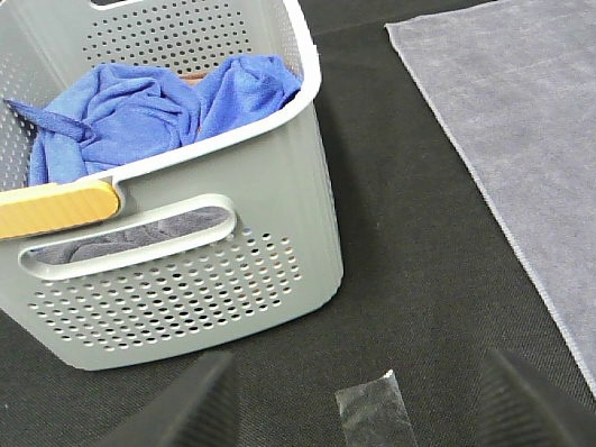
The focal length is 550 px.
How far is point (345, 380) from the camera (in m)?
0.398
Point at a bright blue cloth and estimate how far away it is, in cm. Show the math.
Position in the image: (147, 107)
Opposite edges: (33, 139), (282, 62)
Size in pixels = √((282 − 33)² + (139 − 62)²) = 261 px
Physical size ≈ 23.5 cm
Distance = focal length × physical size ÷ size in pixels = 550 × 23.5 ÷ 261 = 49.5 cm
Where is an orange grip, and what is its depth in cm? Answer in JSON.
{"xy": [56, 207], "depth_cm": 28.0}
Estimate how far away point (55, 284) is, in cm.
33.3
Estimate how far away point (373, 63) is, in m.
0.663
